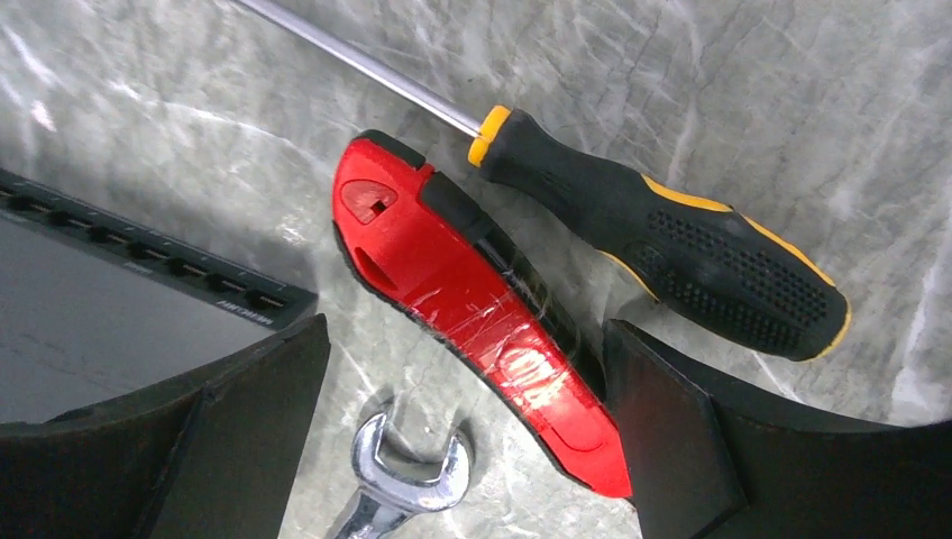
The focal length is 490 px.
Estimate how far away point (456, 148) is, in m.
0.142
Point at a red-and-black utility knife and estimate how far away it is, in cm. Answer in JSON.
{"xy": [431, 255], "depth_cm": 13.0}
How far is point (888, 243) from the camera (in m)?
0.130
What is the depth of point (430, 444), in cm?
18.6
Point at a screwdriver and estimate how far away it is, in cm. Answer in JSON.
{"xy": [712, 264], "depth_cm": 11.3}
